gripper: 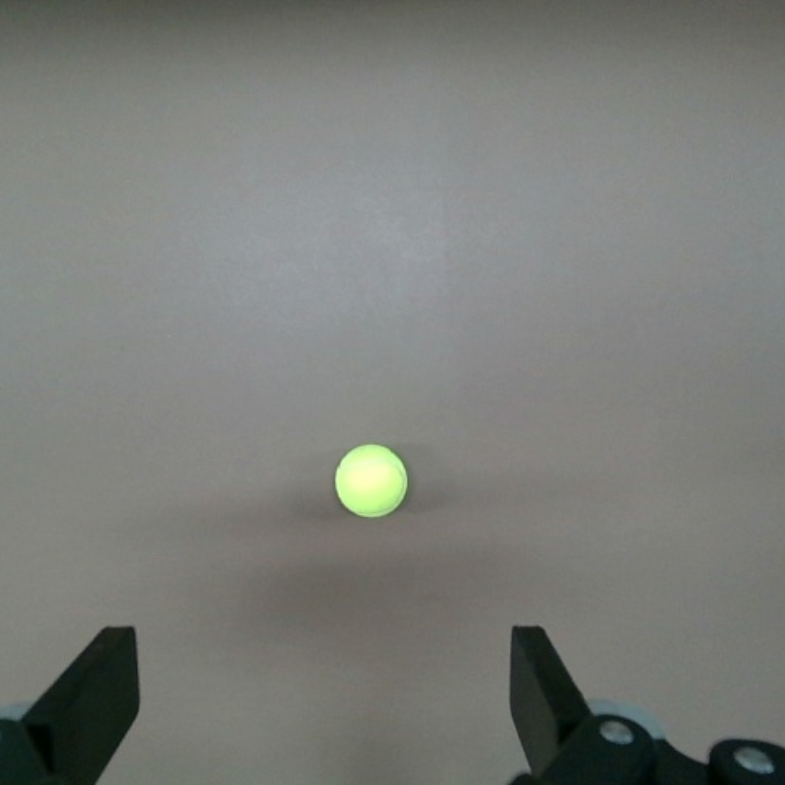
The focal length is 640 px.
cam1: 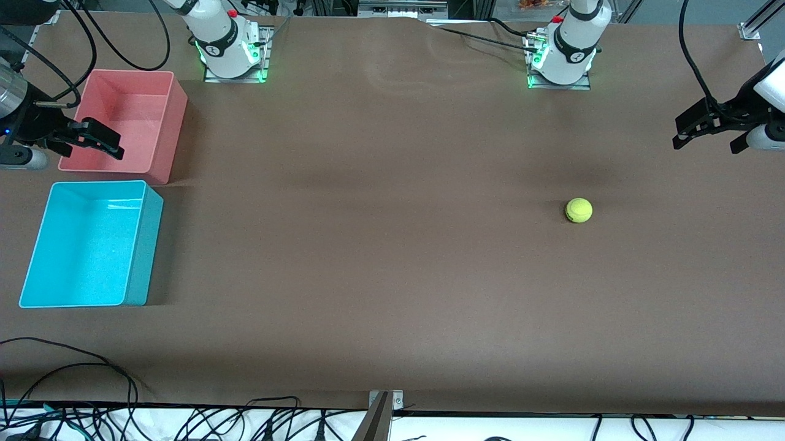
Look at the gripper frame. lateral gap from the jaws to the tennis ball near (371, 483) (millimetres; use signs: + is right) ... +14
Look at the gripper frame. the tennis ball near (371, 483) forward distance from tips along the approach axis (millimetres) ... 383
